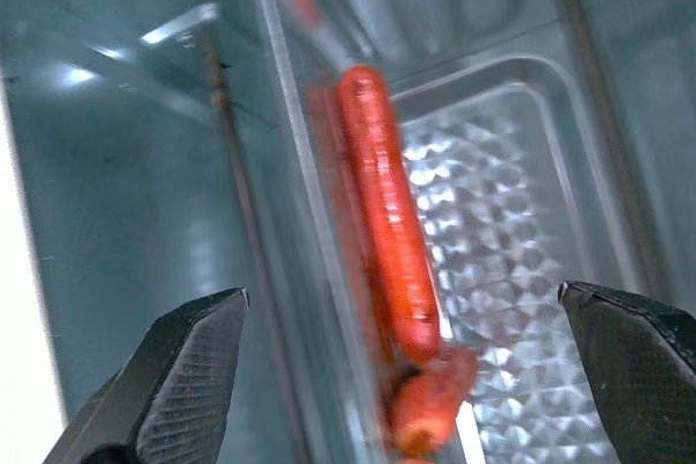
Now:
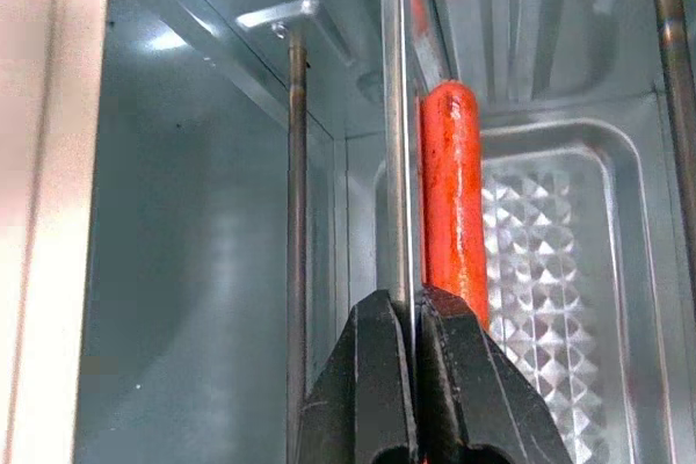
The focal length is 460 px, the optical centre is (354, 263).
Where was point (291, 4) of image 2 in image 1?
[191, 12]
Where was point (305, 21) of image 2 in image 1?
[210, 25]
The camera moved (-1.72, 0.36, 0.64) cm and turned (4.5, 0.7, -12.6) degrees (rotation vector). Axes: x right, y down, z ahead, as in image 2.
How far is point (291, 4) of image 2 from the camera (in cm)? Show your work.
In image 1: (191, 12)
Lens distortion: small
Corrected for the turn = (191, 12) rotated by (-4.5, -0.7, 12.6) degrees = (244, 28)
Shift in x = 244 - 291 = -47 px
Pixels from centre = 244 - 354 = -110 px
Depth = (focal length * move right - pixels from centre * move ahead) / shift = (460 * (-1.72) - (-110) * 0.64) / (-47) = (-791.2 - (-70.4)) / (-47) = -720.8 / (-47) = 15.3 cm
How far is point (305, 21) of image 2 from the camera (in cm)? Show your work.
In image 1: (210, 25)
Lens distortion: small
Corrected for the turn = (210, 25) rotated by (-4.5, -0.7, 12.6) degrees = (259, 43)
Shift in x = 259 - 305 = -46 px
Pixels from centre = 259 - 354 = -95 px
Depth = (focal length * move right - pixels from centre * move ahead) / shift = (460 * (-1.72) - (-95) * 0.64) / (-46) = (-791.2 - (-60.8)) / (-46) = -730.4 / (-46) = 15.9 cm
